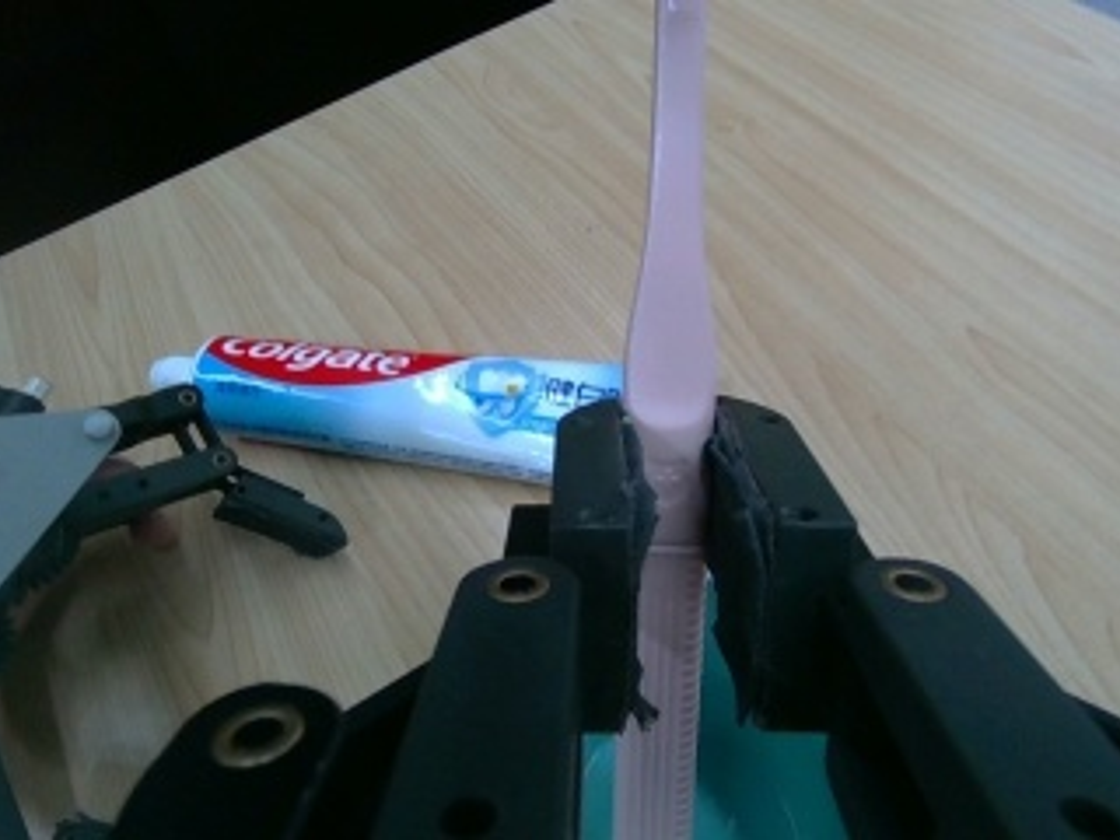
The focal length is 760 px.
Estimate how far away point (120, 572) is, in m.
0.27
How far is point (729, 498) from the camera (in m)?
0.09
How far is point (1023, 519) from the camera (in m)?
0.24
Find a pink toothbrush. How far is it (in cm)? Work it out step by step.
Location: (677, 575)
Endpoints: (630, 418), (711, 420)
Apparent size = √((711 − 630)² + (420 − 418)²) = 81 px
Actual size ≈ 1.0 cm
Distance from the camera = focal length × actual size / apparent size = 760 × 1.0 / 81 = 9.4 cm
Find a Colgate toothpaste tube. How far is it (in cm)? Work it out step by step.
Location: (439, 411)
Endpoints: (381, 456), (388, 351)
Apparent size = √((388 − 381)² + (456 − 351)²) = 105 px
Actual size ≈ 3.7 cm
Distance from the camera = focal length × actual size / apparent size = 760 × 3.7 / 105 = 26.8 cm
